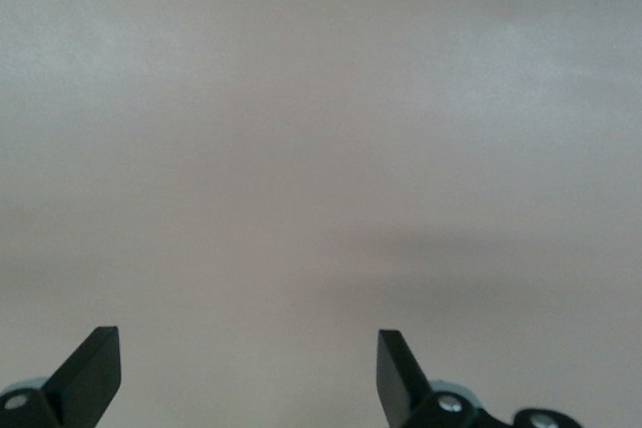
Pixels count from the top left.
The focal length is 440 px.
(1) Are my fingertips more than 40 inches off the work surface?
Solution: no
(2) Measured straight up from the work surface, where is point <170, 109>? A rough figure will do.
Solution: 0 inches
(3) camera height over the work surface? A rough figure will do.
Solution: 23 inches
